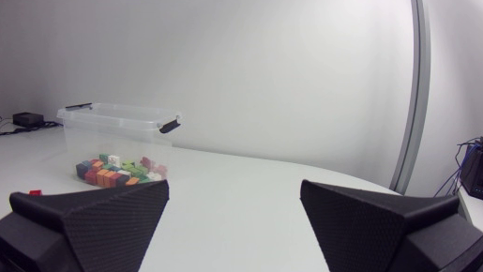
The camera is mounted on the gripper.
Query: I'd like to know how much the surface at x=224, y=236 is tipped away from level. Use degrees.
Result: 0
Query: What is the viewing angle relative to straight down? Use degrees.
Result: 77
